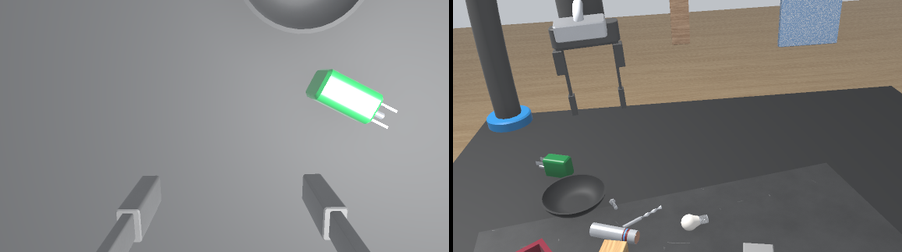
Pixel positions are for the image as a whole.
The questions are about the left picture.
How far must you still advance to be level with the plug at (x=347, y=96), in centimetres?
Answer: 5.6
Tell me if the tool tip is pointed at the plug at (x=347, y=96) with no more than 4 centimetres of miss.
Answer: no
